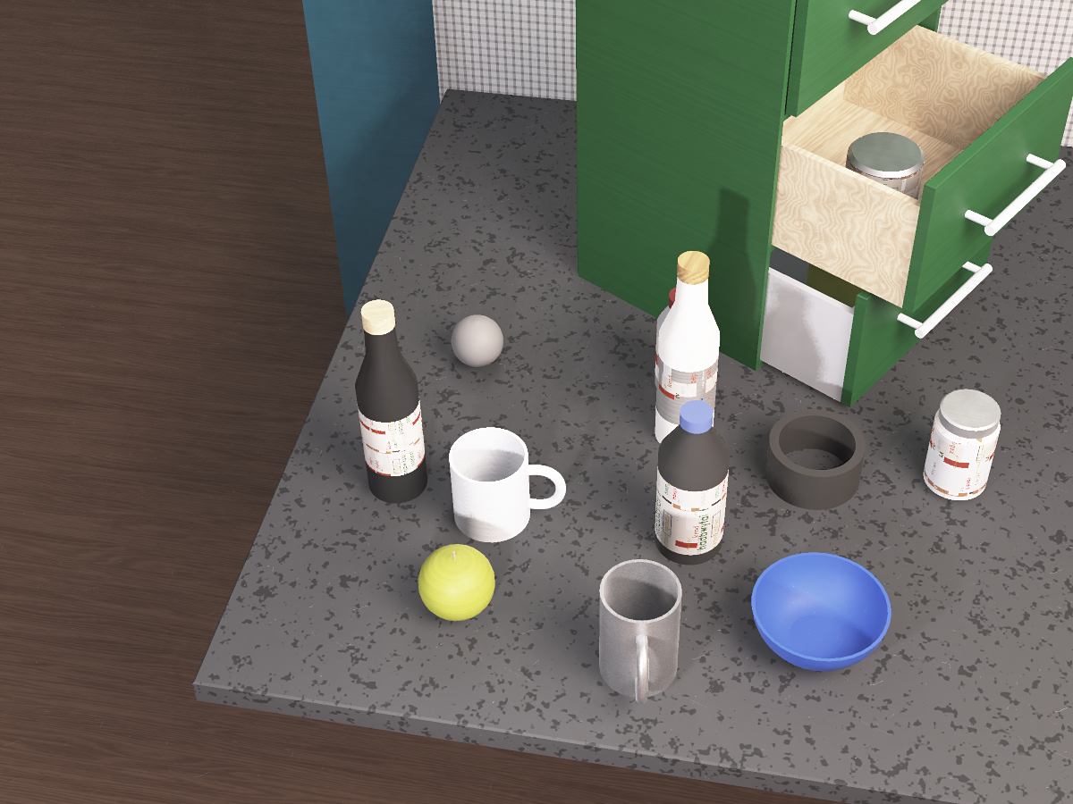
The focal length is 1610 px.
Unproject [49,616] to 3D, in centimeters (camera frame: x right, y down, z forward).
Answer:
(-78.1, 34.5, 258.2)

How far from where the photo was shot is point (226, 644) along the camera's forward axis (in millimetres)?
1497

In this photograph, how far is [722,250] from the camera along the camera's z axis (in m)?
1.68

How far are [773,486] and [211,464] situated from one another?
145.0 centimetres

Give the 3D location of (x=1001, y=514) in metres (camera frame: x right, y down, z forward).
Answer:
(0.460, 0.111, 1.590)

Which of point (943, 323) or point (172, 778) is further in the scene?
point (172, 778)

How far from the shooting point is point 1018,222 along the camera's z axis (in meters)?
1.92

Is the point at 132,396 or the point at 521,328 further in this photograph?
the point at 132,396

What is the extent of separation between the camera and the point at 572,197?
77.80 inches

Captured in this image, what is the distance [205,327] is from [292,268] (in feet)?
0.75

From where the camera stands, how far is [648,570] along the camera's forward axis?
4.671 feet

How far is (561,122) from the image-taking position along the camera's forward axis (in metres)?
2.09

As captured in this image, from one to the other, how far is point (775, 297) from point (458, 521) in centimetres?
40.8

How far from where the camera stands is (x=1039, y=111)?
61.76 inches

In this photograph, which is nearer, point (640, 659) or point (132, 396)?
point (640, 659)

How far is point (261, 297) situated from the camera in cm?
313.7

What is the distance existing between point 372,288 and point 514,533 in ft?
1.37
